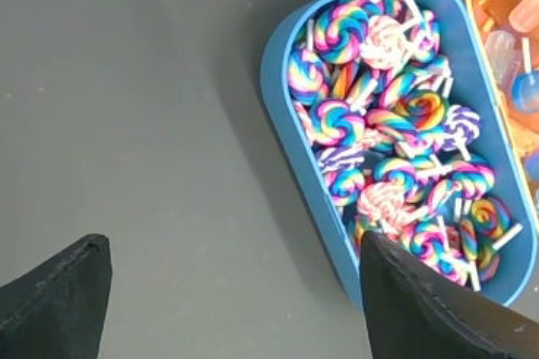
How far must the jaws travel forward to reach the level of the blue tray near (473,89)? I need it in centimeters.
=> approximately 14.3 cm
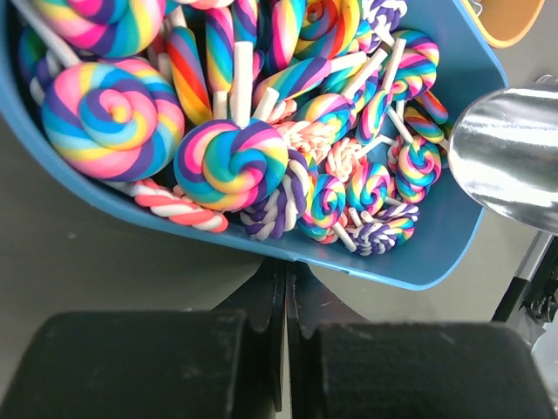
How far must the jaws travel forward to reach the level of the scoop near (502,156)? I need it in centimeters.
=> approximately 1.9 cm
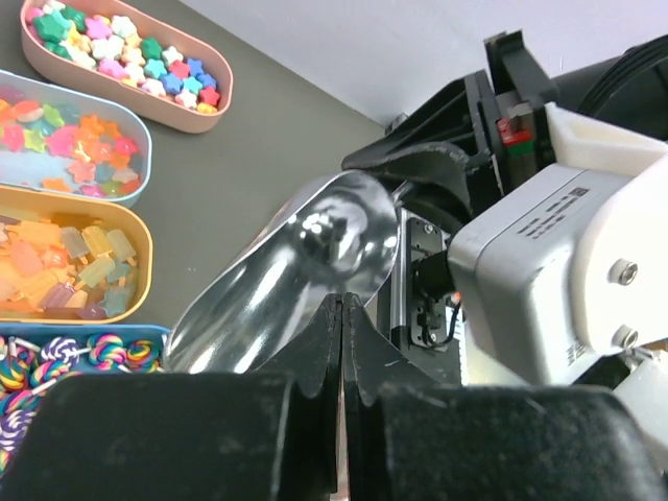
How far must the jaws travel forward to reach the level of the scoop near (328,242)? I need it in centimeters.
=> approximately 3.9 cm
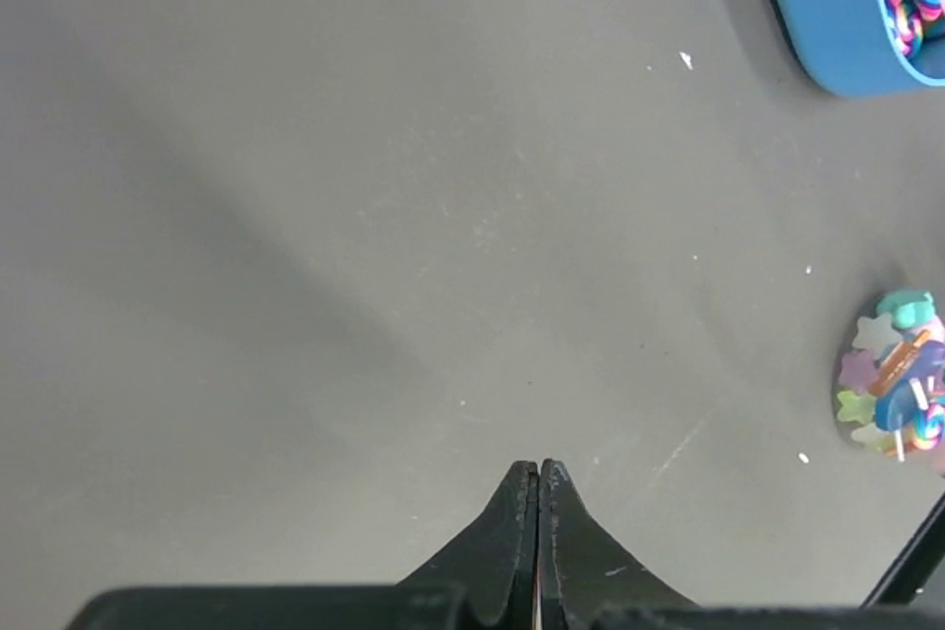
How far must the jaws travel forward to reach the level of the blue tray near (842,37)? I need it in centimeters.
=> approximately 16.0 cm
